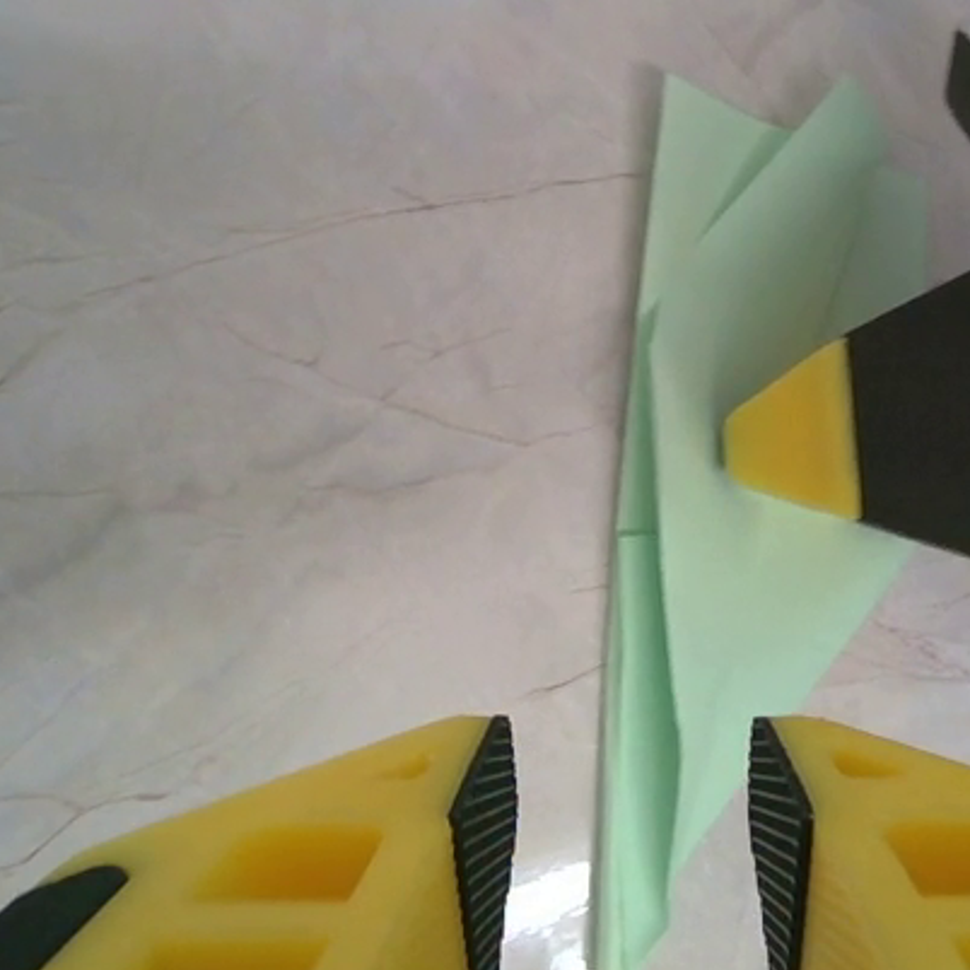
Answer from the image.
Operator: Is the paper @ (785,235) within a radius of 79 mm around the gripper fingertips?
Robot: no
